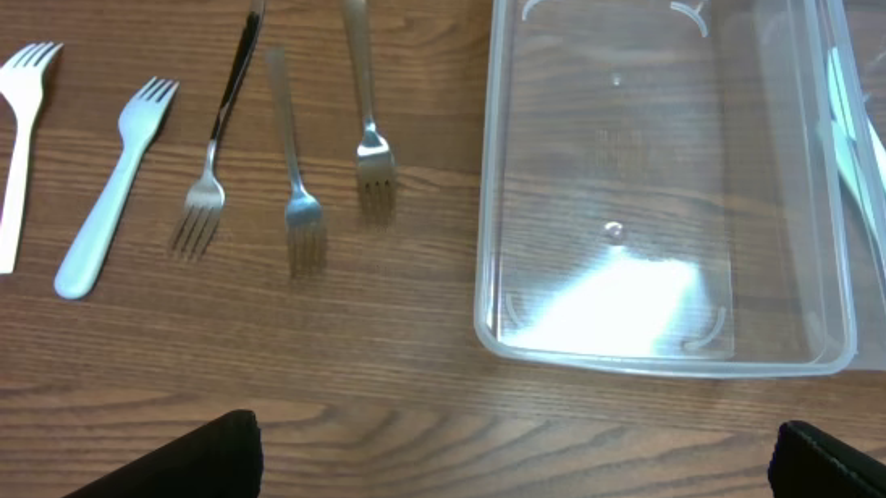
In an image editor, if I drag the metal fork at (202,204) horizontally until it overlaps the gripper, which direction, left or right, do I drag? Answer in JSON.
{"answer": "right"}
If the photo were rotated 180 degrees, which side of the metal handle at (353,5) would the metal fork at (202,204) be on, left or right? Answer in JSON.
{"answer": "right"}
